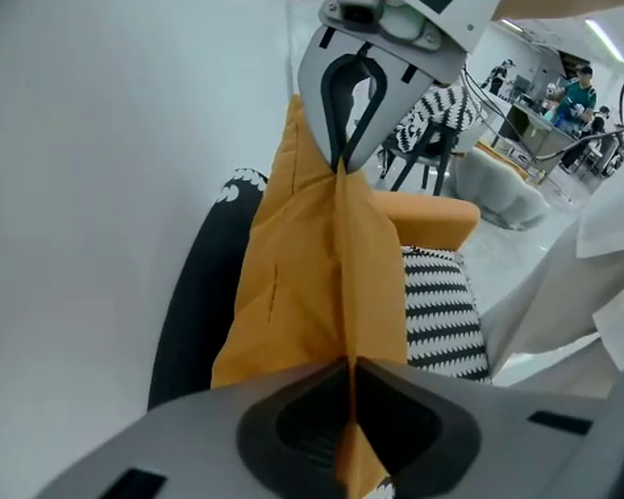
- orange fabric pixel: (x=308, y=275)
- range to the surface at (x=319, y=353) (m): 0.110
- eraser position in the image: Eraser not found
